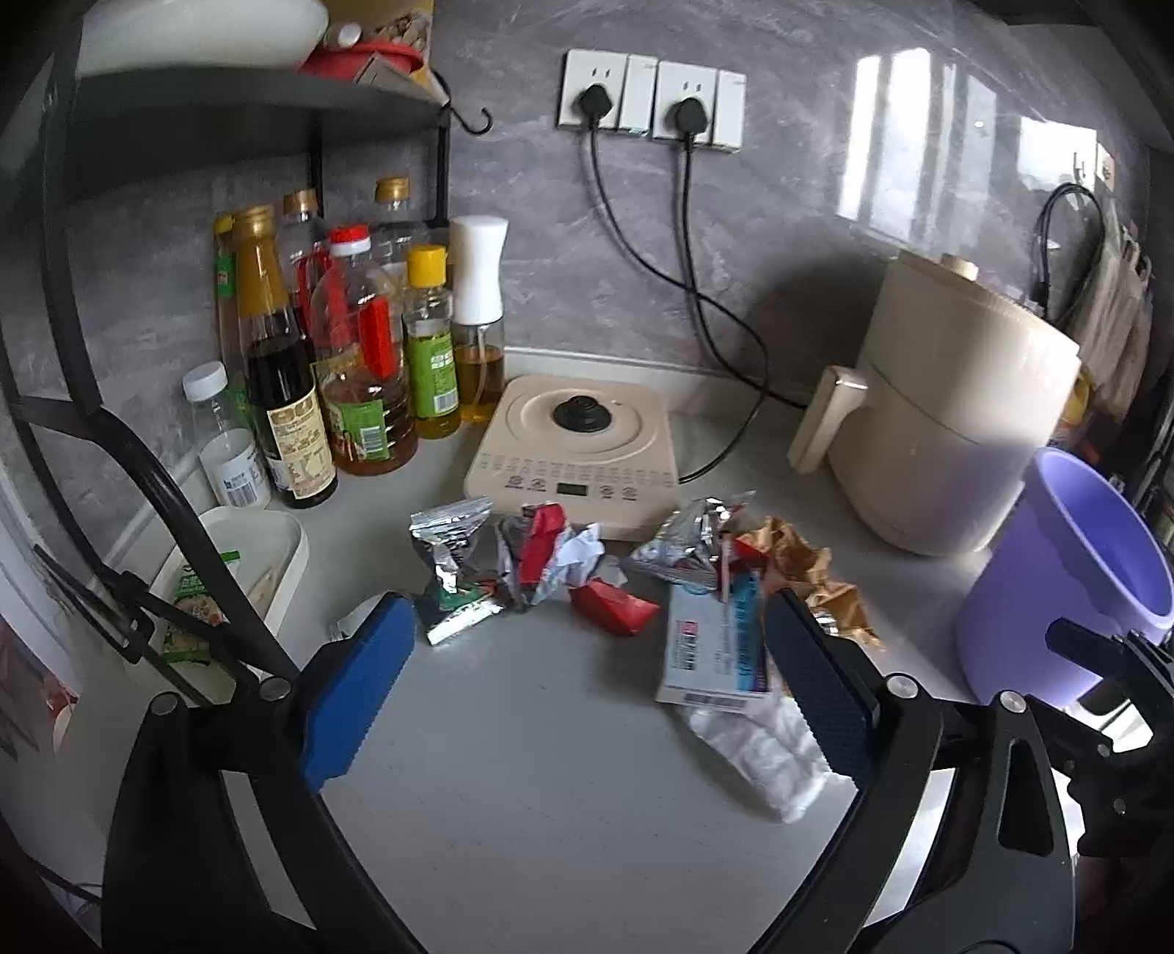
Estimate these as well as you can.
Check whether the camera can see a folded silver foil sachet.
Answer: yep
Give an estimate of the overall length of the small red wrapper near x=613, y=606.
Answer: 5.4 cm
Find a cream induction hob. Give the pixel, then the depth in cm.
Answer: x=573, y=441, 40.2 cm
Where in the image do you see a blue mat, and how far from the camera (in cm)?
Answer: no blue mat in view
